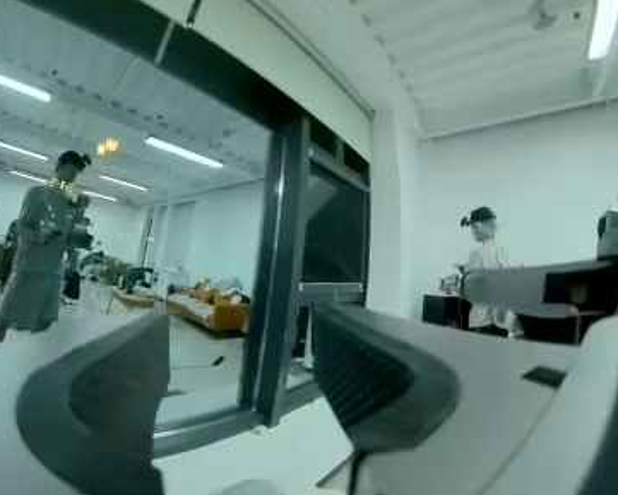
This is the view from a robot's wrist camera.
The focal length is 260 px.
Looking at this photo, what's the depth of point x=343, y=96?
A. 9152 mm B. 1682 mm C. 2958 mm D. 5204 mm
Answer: B. 1682 mm
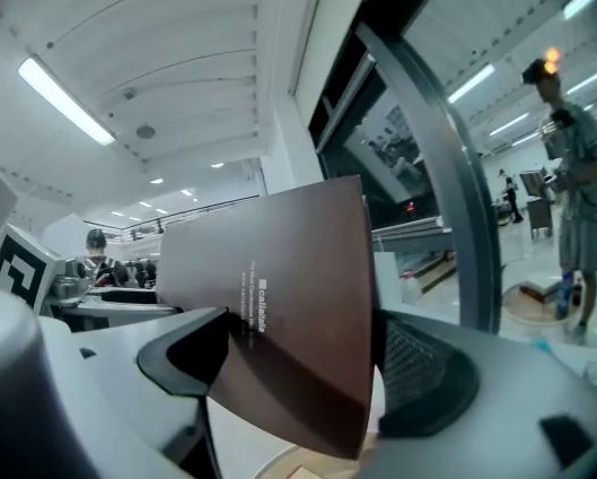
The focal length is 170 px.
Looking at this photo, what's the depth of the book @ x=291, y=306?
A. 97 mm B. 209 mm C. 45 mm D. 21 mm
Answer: A. 97 mm
